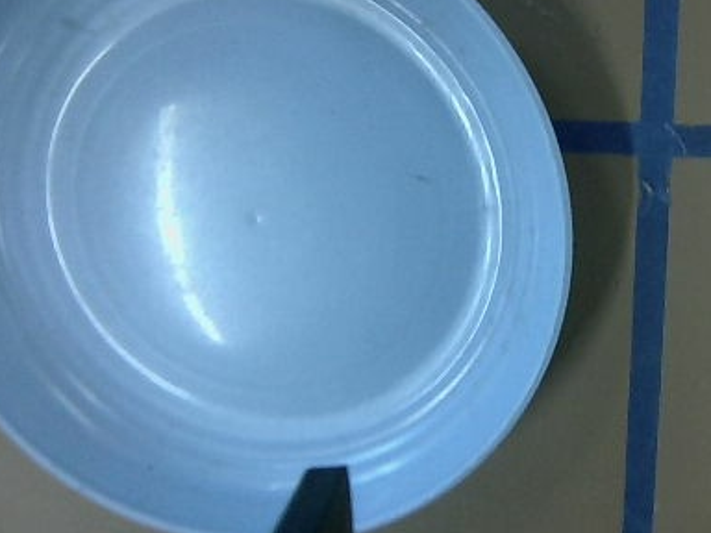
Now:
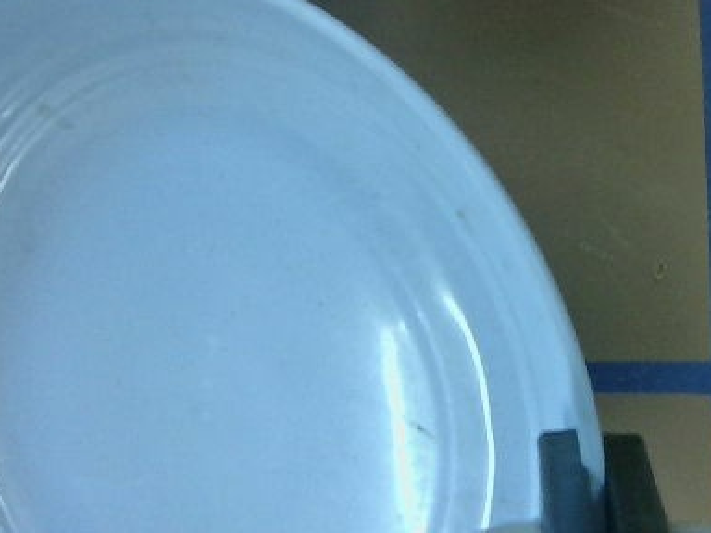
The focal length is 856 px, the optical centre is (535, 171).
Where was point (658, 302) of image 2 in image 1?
[592, 61]
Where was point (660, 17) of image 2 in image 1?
out of view
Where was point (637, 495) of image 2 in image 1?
on the gripper
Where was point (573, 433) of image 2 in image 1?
on the gripper
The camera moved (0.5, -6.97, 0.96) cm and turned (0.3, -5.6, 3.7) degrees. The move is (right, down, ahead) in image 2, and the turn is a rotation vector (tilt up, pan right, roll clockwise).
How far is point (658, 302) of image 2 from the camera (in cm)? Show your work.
Same point in image 1: (592, 61)
Lens distortion: small
With the camera's turn undone = (592, 61) rotated by (-0.3, 5.6, -3.7) degrees = (670, 58)
Disparity in y = 58 − 302 = -244 px
Pixels from centre = 58 − 171 = -113 px
Depth = (focal length × move down − pixels from centre × move ahead) / disparity = (856 × (-6.97) − (-113) × 0.96) / (-244) = (-5966.32 − (-108.48)) / (-244) = -5857.84 / (-244) = 24.0 cm
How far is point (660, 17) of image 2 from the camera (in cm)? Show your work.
Same point in image 1: out of view, so can't triangulate
Depth ≈ 22.3 cm
